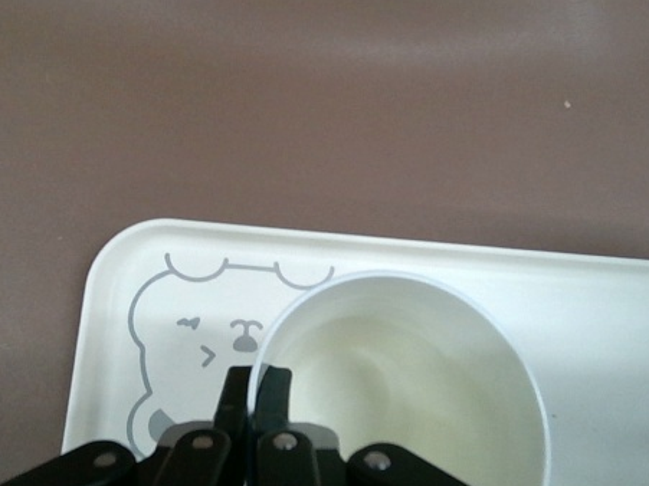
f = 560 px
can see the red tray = no
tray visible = yes
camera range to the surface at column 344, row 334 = 19.6 cm
